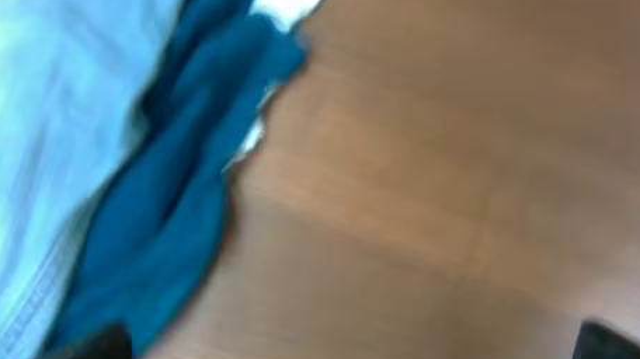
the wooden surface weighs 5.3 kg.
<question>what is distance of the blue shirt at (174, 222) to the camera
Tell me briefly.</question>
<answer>Approximately 32.2 cm.</answer>
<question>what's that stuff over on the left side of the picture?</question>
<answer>some fabric or clothing</answer>
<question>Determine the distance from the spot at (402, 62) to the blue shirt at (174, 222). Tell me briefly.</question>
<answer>It's about 23.6 cm.</answer>
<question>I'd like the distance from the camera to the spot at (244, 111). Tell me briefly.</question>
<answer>Estimated at 36.4 cm.</answer>
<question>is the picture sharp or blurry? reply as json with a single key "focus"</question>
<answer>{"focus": "blurry"}</answer>
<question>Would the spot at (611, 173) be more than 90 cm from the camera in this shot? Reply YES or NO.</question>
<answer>NO</answer>
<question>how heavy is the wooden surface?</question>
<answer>5.3 kg</answer>
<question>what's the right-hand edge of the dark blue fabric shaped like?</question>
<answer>it's an uneven, wavy edge that curves in towards the bottom.</answer>
